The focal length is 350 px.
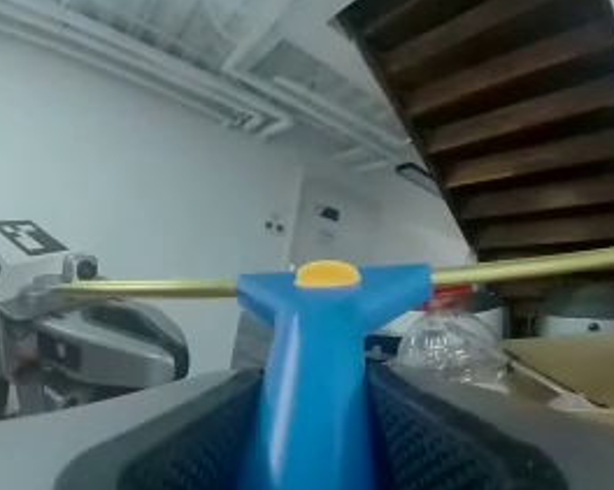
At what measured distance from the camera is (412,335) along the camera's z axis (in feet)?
2.67

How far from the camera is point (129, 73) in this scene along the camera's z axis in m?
2.16

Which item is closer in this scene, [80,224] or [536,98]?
[536,98]

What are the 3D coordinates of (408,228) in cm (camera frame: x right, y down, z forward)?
(129.0, -19.3, 437.1)

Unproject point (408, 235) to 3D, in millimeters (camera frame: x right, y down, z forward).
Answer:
(1286, -103, 4363)

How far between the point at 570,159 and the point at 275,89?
1.96 m

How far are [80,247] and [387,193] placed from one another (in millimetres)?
3294

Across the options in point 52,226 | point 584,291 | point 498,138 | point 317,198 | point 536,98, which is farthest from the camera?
point 317,198

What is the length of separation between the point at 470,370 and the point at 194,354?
2.39 meters

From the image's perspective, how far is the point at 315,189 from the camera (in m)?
3.50

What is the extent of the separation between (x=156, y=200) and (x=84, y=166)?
22.74 inches

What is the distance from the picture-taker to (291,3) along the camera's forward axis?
1.58 meters

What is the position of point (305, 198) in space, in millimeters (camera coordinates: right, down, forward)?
(-12, -456, 3425)

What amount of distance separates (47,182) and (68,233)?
372 mm

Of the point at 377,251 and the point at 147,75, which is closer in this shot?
the point at 147,75

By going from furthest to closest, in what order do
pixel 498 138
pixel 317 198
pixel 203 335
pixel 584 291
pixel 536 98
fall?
pixel 317 198 > pixel 203 335 > pixel 498 138 > pixel 536 98 > pixel 584 291

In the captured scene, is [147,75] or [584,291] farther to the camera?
[147,75]

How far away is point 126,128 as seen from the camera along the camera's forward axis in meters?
2.34

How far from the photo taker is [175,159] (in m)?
2.59

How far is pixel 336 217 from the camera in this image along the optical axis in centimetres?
367.8

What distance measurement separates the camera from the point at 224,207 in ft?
9.41

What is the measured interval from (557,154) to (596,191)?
1.084ft

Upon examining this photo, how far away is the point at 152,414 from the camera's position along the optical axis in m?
0.08
